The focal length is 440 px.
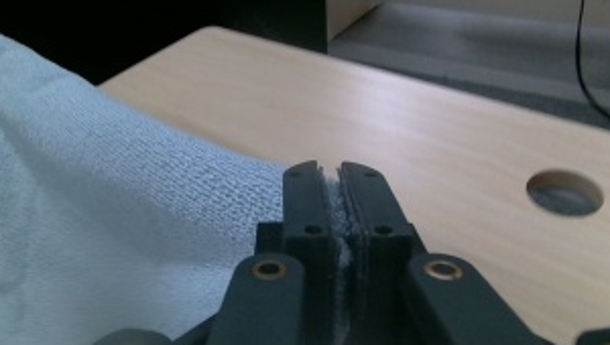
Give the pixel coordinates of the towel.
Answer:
[62,232]

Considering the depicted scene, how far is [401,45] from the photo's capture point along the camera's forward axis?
1.803 metres

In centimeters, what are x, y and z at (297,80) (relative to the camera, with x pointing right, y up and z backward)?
(-0.9, 10.8, -51.8)

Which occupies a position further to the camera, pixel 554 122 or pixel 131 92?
pixel 131 92

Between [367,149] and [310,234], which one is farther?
[367,149]

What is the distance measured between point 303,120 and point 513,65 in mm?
1356

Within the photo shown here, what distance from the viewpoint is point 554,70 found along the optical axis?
4.899 feet

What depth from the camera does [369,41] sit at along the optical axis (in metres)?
1.885

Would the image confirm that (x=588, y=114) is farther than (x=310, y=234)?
Yes

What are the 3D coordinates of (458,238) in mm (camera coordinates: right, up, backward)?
(108, -47, -315)

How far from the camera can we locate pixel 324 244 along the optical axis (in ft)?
0.257

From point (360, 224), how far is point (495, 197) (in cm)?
28.5

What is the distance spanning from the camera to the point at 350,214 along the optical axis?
92mm

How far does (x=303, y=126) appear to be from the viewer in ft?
1.467

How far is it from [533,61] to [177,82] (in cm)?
139.0

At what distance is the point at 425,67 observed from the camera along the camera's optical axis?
1655 millimetres

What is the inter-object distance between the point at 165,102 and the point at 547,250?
17.03 inches

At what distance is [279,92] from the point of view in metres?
0.504
